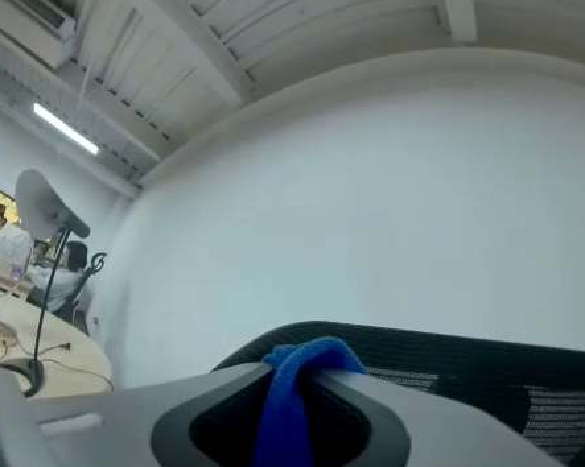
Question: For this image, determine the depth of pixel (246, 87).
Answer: approximately 1533 mm

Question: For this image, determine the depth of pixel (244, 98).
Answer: approximately 1535 mm

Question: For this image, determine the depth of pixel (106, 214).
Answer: approximately 2615 mm

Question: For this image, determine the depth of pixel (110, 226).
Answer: approximately 2512 mm

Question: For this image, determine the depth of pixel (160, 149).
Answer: approximately 2317 mm

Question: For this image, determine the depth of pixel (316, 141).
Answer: approximately 963 mm

